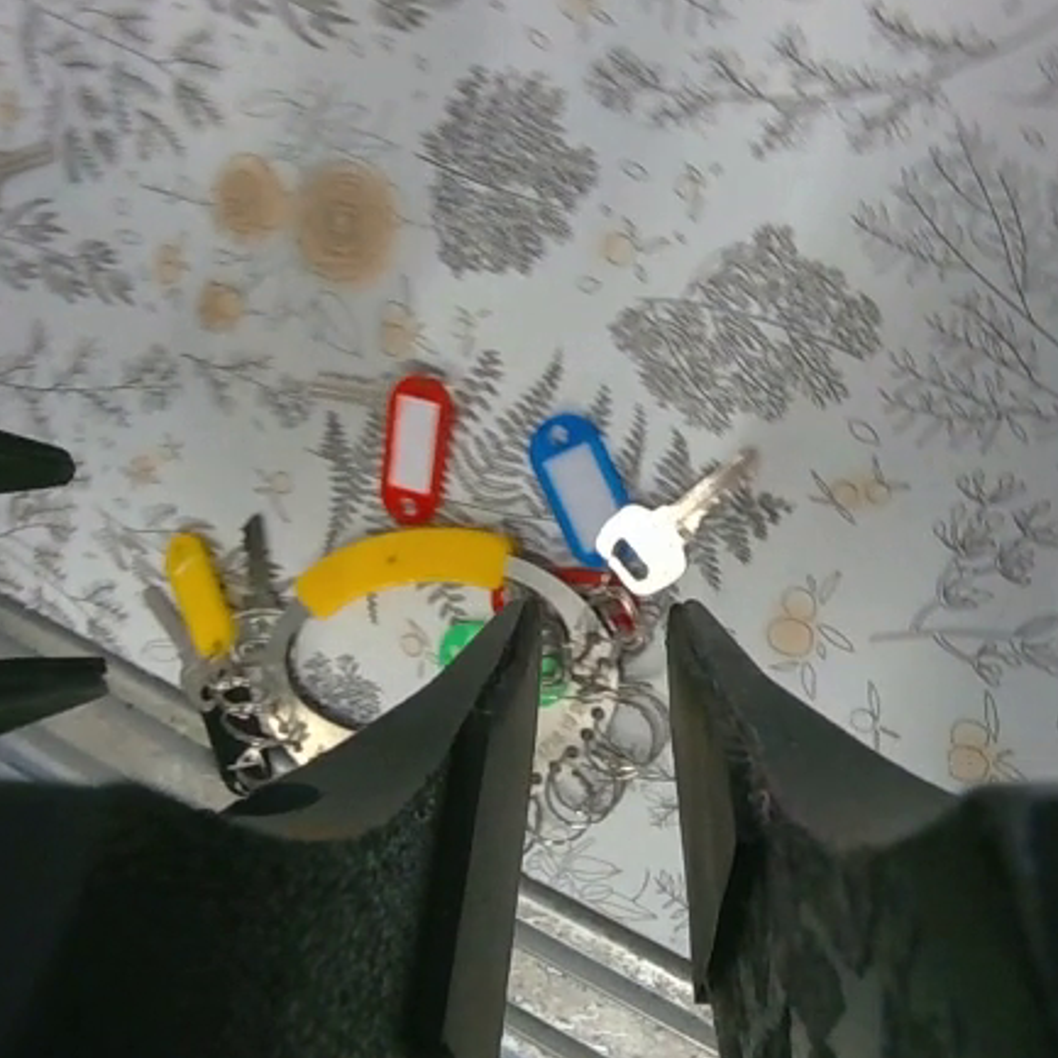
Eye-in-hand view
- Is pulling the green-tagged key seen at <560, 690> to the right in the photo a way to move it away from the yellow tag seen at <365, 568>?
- yes
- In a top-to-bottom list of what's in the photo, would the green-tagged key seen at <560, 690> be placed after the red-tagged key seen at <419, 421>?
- yes
